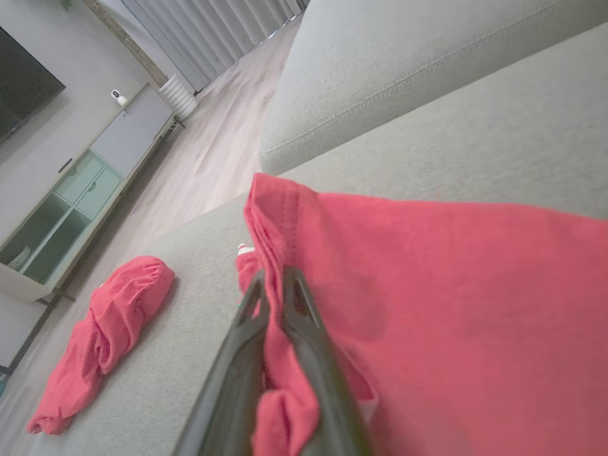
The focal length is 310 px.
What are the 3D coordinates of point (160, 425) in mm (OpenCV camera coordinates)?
(-111, 154, 221)

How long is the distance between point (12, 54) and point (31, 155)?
74.7 centimetres

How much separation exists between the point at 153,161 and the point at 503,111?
3159 mm

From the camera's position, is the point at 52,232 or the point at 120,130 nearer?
the point at 52,232

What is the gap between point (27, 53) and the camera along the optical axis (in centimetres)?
217.5

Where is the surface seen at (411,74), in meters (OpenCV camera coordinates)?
(0.144, -0.206, 0.448)

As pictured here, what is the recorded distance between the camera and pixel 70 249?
187.0 centimetres

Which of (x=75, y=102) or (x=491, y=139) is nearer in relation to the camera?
(x=491, y=139)

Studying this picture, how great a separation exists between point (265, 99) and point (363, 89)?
64.93 inches

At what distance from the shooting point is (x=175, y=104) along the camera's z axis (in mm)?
3101

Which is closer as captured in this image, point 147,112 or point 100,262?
point 100,262

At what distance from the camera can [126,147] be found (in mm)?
2385

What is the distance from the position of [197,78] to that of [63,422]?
4.171 metres

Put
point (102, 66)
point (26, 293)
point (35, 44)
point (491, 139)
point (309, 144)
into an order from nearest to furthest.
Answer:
point (491, 139), point (309, 144), point (26, 293), point (35, 44), point (102, 66)

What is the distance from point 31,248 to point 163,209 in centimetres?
82.6

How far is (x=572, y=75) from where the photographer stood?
22.6cm

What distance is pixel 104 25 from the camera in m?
2.864

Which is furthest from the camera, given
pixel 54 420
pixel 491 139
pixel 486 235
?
pixel 54 420

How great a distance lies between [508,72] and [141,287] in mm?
388

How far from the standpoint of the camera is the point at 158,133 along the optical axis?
2.690m

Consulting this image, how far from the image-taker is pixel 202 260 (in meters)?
0.352

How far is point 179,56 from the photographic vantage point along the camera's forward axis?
142.55 inches

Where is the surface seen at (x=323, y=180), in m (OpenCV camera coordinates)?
(0.019, -0.047, 0.321)
